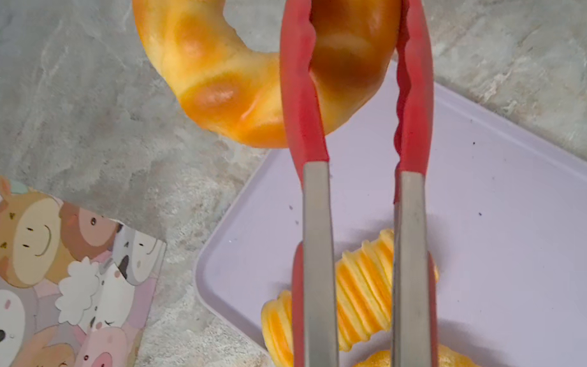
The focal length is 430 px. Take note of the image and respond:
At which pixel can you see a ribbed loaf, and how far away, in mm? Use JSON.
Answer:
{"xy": [365, 292], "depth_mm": 314}

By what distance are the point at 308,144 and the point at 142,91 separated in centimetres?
43.1

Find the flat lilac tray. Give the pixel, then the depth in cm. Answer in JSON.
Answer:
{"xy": [572, 253], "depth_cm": 31.4}

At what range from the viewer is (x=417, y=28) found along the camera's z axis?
0.126 metres

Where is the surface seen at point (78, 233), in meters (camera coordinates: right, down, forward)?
(-0.149, 0.036, 0.339)

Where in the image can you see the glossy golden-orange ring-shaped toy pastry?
[188, 41]

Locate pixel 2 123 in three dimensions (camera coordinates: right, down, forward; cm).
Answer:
(-30.3, -5.5, 53.5)

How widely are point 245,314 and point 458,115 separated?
0.830 feet

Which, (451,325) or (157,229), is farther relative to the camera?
(157,229)

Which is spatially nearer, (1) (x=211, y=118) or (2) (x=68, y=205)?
(1) (x=211, y=118)

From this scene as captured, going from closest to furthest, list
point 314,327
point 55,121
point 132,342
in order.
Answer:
1. point 314,327
2. point 132,342
3. point 55,121

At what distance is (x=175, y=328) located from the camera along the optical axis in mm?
396

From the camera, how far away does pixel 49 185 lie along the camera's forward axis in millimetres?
490

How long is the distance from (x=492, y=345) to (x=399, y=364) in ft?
0.943

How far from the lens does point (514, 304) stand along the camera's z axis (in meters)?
0.315

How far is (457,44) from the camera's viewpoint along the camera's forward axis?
16.20 inches

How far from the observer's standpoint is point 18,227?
0.296m

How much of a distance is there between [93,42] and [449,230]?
43.3 cm

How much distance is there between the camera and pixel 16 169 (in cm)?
50.8

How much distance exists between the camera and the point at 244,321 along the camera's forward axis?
37.7cm
